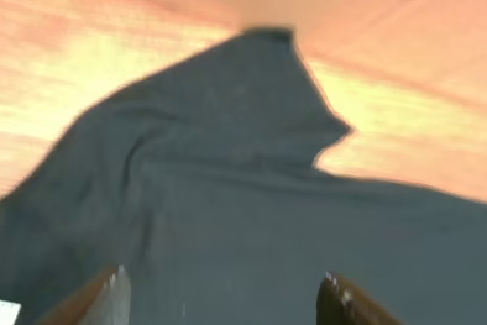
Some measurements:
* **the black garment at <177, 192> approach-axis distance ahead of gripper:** 23.4 cm.
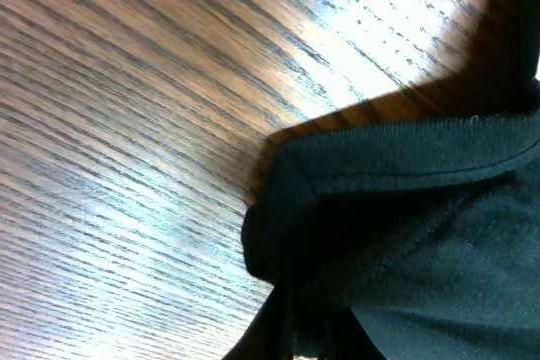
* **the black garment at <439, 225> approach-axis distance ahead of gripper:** 1.6 cm.
